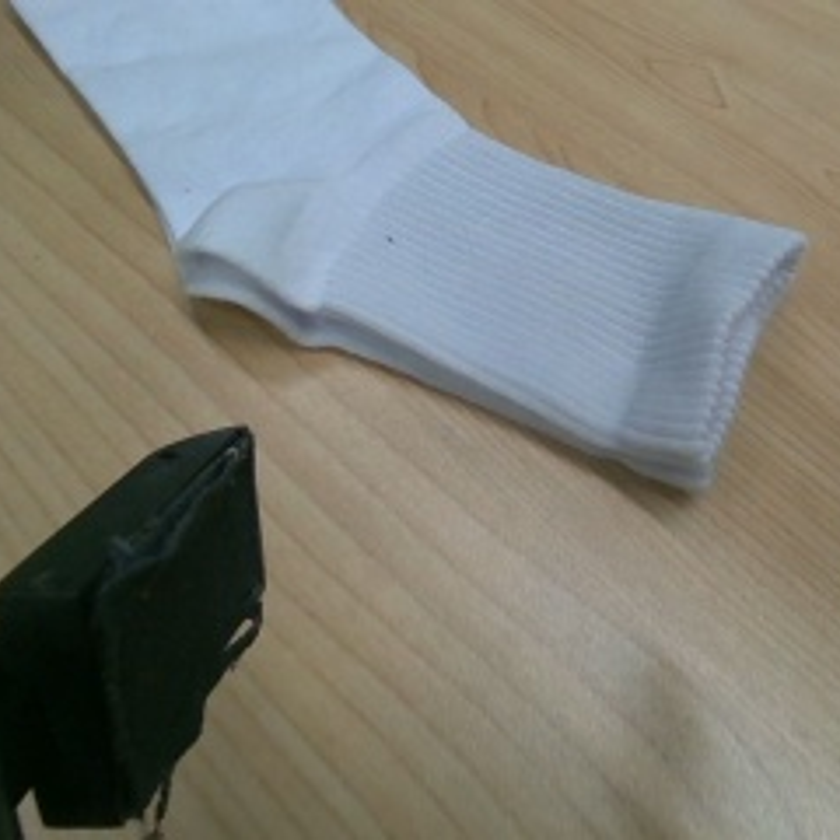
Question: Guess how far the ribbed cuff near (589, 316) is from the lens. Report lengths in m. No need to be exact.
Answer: Close to 0.19 m.

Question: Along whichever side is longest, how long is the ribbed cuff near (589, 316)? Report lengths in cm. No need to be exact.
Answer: I'd put the ribbed cuff near (589, 316) at 10 cm.

